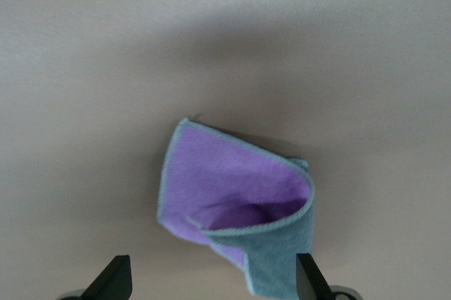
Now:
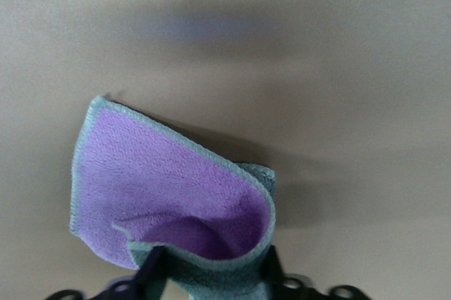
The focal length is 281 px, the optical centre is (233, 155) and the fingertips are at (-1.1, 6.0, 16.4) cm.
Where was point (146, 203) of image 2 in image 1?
[214, 194]
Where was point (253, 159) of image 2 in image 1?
[292, 154]
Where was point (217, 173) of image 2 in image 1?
[270, 165]
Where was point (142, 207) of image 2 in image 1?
[211, 197]
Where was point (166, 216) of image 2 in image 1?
[228, 204]
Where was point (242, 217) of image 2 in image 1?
[289, 195]
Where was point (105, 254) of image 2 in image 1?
[185, 235]
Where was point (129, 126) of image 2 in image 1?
[205, 138]
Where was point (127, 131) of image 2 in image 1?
[203, 141]
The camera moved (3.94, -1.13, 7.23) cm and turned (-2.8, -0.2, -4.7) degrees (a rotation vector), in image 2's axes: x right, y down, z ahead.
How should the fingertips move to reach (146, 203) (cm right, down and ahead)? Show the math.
In image 1: (214, 194)
Lens distortion: small
With the camera's turn undone = (214, 194) rotated by (2.8, 0.2, 4.7) degrees = (213, 178)
Disparity in x = 213 - 146 = 67 px
Pixels from centre = 213 - 233 = -20 px
Depth = (focal length * move right - pixels from centre * move ahead) / disparity = (281 * 3.94 - (-20) * 7.23) / 67 = (1107.14 - (-144.6)) / 67 = 1251.74 / 67 = 18.7 cm
Right of the camera = (x - centre x) * depth / focal length = (146 - 233) * 18.7 / 281 = -5.8 cm
Down from the camera = (y - centre y) * depth / focal length = (203 - 155) * 18.7 / 281 = 3.2 cm
From the fingertips = (right, down, depth) - fingertips = (-5.8, 3.2, 18.7) - (-1.1, 6.0, 16.4) = (-4.7, -2.8, 2.3) cm
Between the fingers? no
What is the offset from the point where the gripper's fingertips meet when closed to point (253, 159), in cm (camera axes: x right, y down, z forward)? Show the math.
In image 1: (292, 154)
Lens distortion: small
With the camera's turn undone = (292, 154) rotated by (2.8, 0.2, 4.7) degrees = (294, 145)
Disparity in x = 294 - 253 = 41 px
Pixels from centre = 294 - 233 = 61 px
Depth = (focal length * move right - pixels from centre * move ahead) / disparity = (281 * 3.94 - 61 * 7.23) / 41 = (1107.14 - 441.03) / 41 = 666.11 / 41 = 16.2 cm
Right of the camera = (x - centre x) * depth / focal length = (253 - 233) * 16.2 / 281 = 1.2 cm
Down from the camera = (y - centre y) * depth / focal length = (159 - 155) * 16.2 / 281 = 0.2 cm
From the fingertips = (right, down, depth) - fingertips = (1.2, 0.2, 16.2) - (-1.1, 6.0, 16.4) = (2.3, -5.8, -0.2) cm
Between the fingers? no
